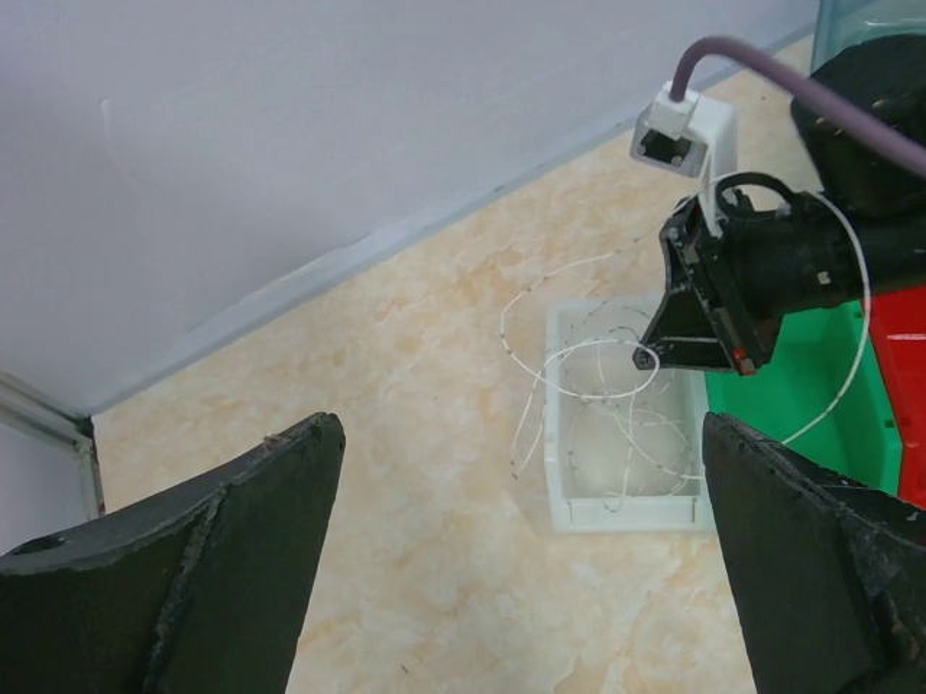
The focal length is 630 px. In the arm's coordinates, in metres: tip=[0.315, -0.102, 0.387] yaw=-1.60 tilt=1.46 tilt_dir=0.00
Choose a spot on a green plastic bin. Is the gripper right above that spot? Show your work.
Green plastic bin: pixel (776, 398)
Going straight down, the gripper lands at: (626, 649)
Error right in the image ≈ 0.143 m
Error up in the image ≈ 0.187 m
Image right, in the arm's axes = (cos(yaw), sin(yaw)) = (cos(-1.60), sin(-1.60)) = (-0.029, -1.000)
Image up, in the arm's axes = (-sin(yaw), cos(yaw)) = (1.000, -0.029)
Move = error right * image right + error up * image up = 0.143 * (-0.029, -1.000) + 0.187 * (1.000, -0.029) = (0.183, -0.148) m
New position = tip + move = (0.315, -0.102) + (0.183, -0.148) = (0.498, -0.250) m
Length of the move = sqrt(0.183^2 + (-0.148)^2) = 0.235 m
Lined up (within 0.02 m)? 0.235 >= 0.02, so no
